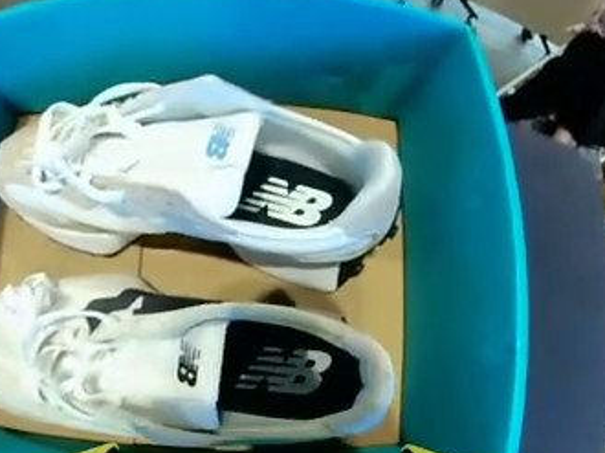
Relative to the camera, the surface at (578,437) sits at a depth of 12.1 inches.
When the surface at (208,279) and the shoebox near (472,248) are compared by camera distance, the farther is the surface at (208,279).
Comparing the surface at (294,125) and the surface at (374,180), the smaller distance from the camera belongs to the surface at (374,180).
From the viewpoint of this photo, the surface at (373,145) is 7.9 inches away.
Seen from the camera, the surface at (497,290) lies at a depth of 7.4 inches.
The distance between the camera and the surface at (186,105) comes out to 8.2 inches.
